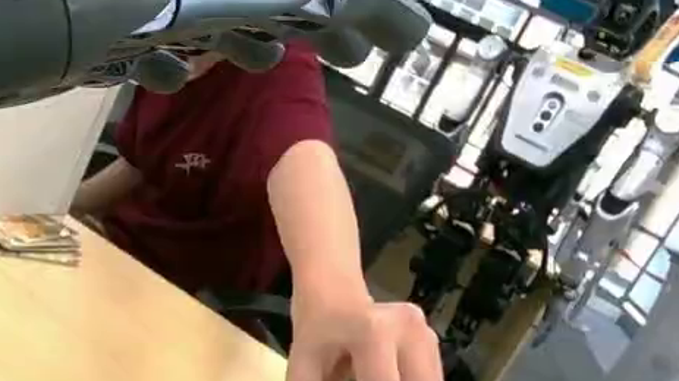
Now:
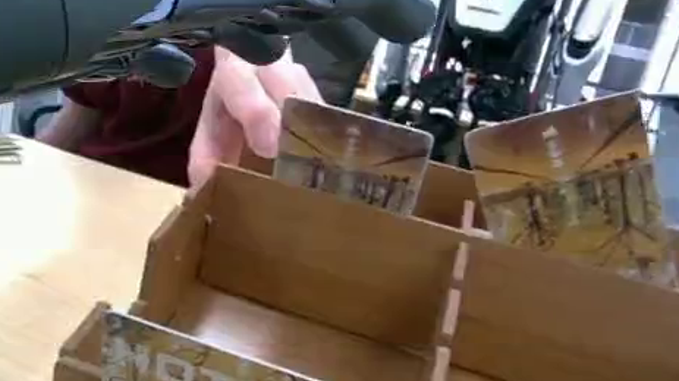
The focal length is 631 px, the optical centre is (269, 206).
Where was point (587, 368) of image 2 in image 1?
out of view
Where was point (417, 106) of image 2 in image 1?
[442, 212]
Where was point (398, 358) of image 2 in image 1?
out of view
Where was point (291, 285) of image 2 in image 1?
out of view
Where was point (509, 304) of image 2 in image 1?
out of view
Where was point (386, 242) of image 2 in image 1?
out of view
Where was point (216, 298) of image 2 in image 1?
out of view
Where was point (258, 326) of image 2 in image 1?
out of view
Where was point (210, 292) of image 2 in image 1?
out of view
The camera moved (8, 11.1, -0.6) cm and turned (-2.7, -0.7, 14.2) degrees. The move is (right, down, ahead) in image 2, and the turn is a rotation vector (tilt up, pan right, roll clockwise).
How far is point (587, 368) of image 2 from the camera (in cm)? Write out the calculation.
In image 1: out of view, so can't triangulate
Depth ≈ 23.6 cm
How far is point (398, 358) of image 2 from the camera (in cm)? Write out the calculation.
In image 1: out of view, so can't triangulate
Depth ≈ 25.6 cm
